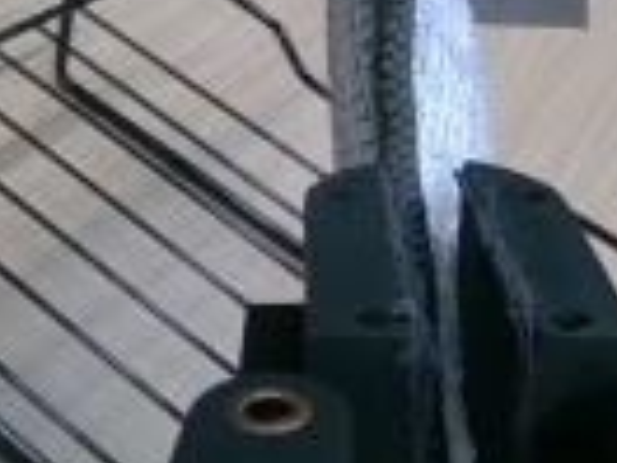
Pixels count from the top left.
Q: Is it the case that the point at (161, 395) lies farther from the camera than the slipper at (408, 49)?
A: yes
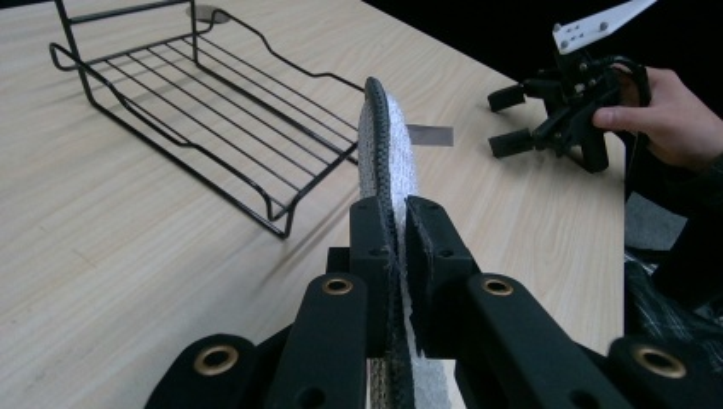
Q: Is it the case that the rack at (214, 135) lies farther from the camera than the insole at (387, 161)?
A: yes
